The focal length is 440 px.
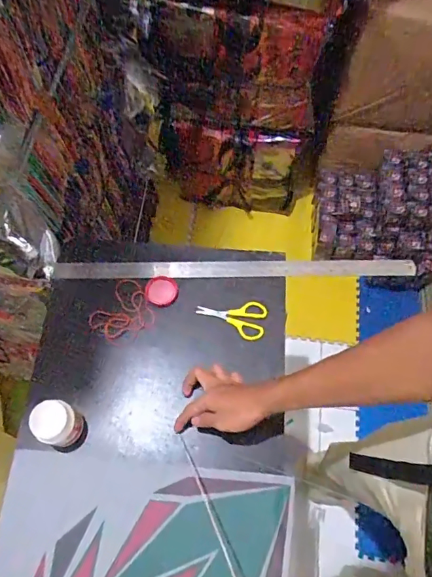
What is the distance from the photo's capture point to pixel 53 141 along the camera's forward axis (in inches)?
31.12

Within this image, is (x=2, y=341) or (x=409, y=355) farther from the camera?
(x=2, y=341)

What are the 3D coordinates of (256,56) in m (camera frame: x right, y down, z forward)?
(0.101, -0.576, 1.110)

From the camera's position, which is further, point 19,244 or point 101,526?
point 19,244

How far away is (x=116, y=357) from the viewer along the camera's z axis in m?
0.720

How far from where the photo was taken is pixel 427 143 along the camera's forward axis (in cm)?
143.3

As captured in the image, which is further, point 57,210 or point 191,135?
point 191,135

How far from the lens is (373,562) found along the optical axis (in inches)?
47.92

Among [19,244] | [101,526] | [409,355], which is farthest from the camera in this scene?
[19,244]

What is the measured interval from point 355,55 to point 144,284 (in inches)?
33.34

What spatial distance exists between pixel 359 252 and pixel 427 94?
19.58 inches

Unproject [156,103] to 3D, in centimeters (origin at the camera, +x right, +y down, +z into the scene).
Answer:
(-17.1, -53.0, 127.9)

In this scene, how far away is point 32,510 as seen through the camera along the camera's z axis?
2.014 ft

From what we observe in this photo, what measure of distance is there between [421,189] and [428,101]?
25.0 centimetres

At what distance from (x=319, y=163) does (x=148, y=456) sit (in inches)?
45.52

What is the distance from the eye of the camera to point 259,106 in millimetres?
1286

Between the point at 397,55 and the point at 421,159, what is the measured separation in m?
0.365

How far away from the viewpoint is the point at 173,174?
1.541 meters

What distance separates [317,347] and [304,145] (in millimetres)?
649

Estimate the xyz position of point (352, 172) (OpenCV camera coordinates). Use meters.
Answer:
(0.468, -0.399, 1.541)

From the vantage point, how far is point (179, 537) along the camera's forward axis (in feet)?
2.007

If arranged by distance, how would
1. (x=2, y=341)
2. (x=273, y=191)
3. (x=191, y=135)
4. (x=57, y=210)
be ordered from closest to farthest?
(x=57, y=210)
(x=2, y=341)
(x=191, y=135)
(x=273, y=191)

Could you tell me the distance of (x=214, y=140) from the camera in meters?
1.380
